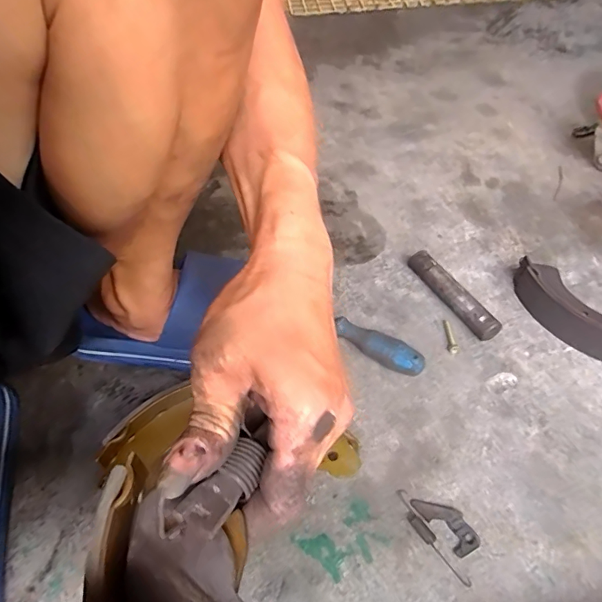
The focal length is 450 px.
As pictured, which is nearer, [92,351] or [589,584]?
[589,584]

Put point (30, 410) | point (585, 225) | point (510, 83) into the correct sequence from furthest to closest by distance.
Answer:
point (510, 83), point (585, 225), point (30, 410)

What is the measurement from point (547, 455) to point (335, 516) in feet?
0.621

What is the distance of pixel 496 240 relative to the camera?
1.826ft

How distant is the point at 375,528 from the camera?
13.82 inches

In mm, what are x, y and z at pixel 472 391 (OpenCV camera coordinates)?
(163, 86, 422)

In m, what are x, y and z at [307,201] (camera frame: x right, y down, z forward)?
(0.004, -0.055, 0.244)

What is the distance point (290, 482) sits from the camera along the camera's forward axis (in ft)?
0.606

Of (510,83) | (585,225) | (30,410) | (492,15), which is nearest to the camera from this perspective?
(30,410)

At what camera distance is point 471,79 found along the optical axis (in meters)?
0.855

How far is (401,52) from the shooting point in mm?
938

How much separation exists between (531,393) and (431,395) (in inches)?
3.63

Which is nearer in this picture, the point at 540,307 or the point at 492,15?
the point at 540,307

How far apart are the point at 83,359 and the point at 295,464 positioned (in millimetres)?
346

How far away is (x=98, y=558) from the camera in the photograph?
168 millimetres

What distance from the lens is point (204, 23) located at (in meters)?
0.174

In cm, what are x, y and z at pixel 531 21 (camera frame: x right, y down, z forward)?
(54.5, -66.2, 105.3)

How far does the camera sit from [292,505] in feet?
0.611

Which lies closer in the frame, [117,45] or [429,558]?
[117,45]

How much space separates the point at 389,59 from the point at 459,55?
14.3 cm

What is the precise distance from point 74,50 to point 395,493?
1.184 ft

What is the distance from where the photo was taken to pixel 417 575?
12.96 inches

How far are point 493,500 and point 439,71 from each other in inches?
32.18
